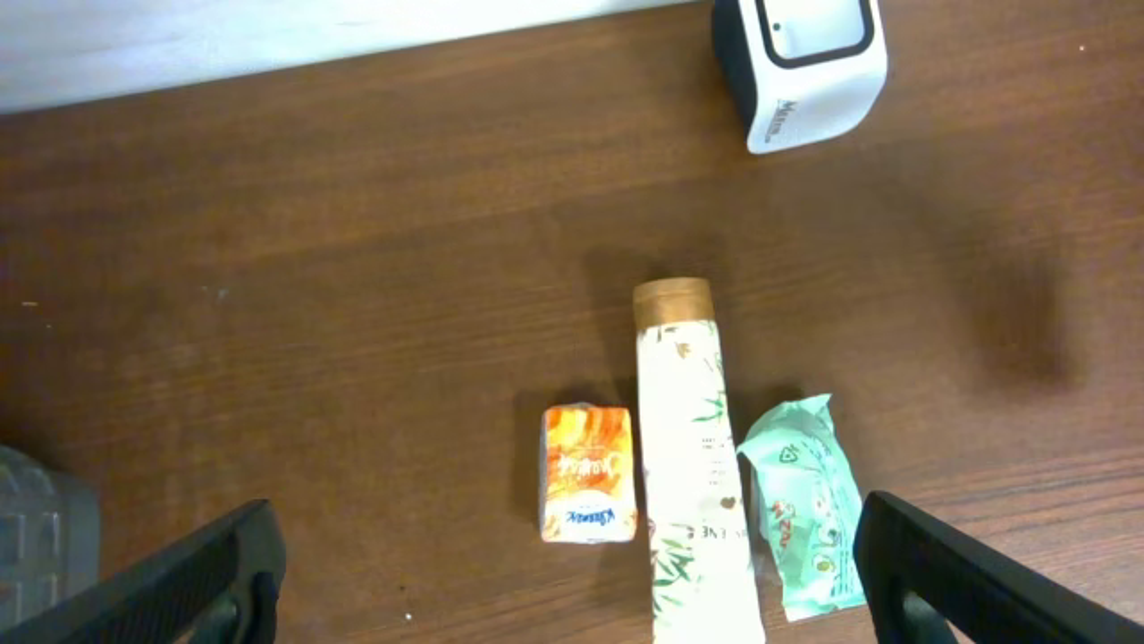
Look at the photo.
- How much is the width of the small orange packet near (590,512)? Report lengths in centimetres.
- 5.1 centimetres
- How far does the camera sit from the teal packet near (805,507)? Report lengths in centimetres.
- 31.3 centimetres
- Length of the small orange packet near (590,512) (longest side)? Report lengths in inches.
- 3.1 inches
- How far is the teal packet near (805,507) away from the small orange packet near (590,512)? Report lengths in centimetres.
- 11.8 centimetres
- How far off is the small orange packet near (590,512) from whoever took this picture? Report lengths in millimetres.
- 333 millimetres
